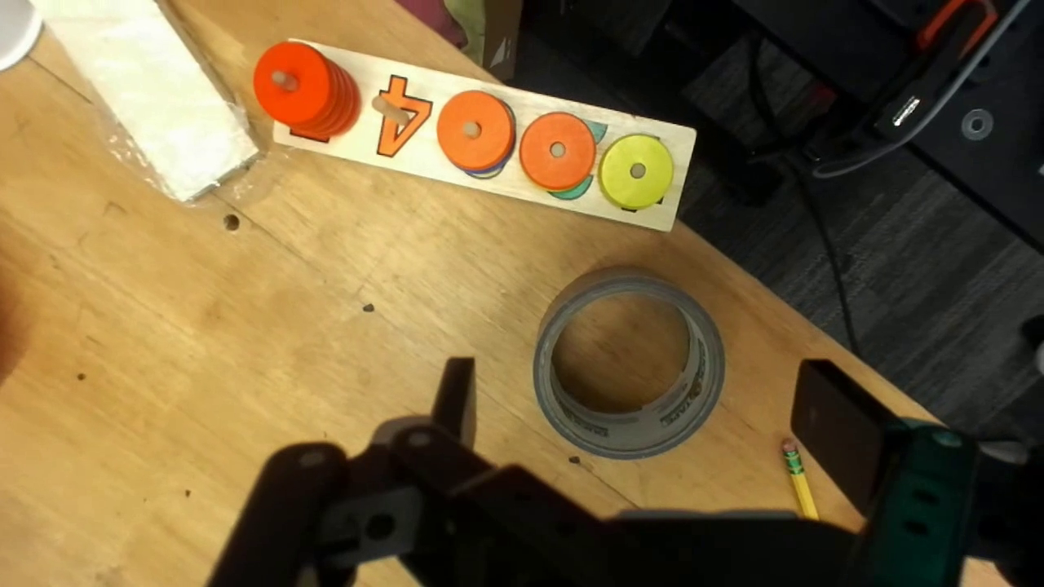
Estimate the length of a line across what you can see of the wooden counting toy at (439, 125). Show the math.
Actual span ≈ 20.9 cm
Opposite edges: (254, 84), (684, 181)
Span in pixels = √((684 - 254)² + (181 - 84)²) = 441 px
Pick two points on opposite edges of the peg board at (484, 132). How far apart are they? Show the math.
Actual span ≈ 5.3 cm
Opposite edges: (472, 187), (495, 84)
Span in pixels = √((495 - 472)² + (187 - 84)²) = 106 px
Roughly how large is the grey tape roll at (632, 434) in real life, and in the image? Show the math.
Actual span ≈ 9.1 cm
Opposite edges: (541, 323), (712, 409)
Span in pixels = √((712 - 541)² + (409 - 323)²) = 191 px
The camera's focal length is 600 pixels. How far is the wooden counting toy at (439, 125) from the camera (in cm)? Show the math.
Distance = focal length × actual span / span in pixels = 600 × 20.9 / 441 = 28.4 cm
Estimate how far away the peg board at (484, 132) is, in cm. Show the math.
Distance = focal length × actual span / span in pixels = 600 × 5.3 / 106 = 30.0 cm
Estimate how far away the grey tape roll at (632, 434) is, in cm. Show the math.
Distance = focal length × actual span / span in pixels = 600 × 9.1 / 191 = 28.6 cm
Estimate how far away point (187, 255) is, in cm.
34.1
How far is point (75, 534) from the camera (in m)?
0.374
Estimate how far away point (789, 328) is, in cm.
32.6
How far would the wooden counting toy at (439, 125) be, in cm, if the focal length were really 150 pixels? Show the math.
Distance = focal length × actual span / span in pixels = 150 × 20.9 / 441 = 7.1 cm
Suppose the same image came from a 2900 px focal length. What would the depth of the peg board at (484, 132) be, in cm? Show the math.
Distance = focal length × actual span / span in pixels = 2900 × 5.3 / 106 = 145.0 cm
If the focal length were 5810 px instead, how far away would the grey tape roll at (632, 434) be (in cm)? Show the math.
Distance = focal length × actual span / span in pixels = 5810 × 9.1 / 191 = 276.8 cm
